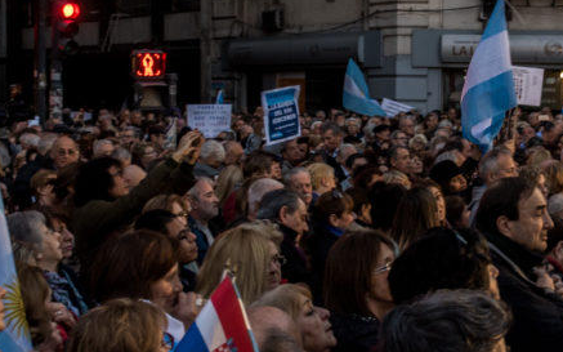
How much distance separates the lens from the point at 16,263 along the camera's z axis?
4840 millimetres

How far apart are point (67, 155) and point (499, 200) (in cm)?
588

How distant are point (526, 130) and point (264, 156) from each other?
727 cm

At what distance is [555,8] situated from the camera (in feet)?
80.5

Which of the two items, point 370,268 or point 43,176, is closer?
point 370,268

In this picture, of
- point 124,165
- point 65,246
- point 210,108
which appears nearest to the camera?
point 65,246

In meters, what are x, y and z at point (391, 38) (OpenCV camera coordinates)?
(2.54, -3.19, 24.81)

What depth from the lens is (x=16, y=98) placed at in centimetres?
2778

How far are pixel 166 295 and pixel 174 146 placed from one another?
9.07 m

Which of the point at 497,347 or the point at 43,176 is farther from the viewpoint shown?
the point at 43,176

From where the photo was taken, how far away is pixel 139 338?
3380 millimetres

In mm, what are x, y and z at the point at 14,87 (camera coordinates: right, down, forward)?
(-7807, -2596, 31761)

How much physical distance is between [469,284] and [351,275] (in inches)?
26.8

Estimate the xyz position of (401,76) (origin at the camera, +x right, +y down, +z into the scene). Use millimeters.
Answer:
(2772, -2287, 24692)

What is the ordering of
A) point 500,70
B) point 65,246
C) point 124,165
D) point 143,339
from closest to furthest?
point 143,339
point 65,246
point 124,165
point 500,70

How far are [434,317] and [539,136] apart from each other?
12.4 meters

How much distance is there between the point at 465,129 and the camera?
9.82 m

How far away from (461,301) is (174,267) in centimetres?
234

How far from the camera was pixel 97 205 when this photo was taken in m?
6.87

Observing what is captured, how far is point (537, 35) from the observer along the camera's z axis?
952 inches

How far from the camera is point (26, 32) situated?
40436 millimetres

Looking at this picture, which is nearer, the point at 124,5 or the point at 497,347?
the point at 497,347

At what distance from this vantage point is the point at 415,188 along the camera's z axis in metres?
5.88
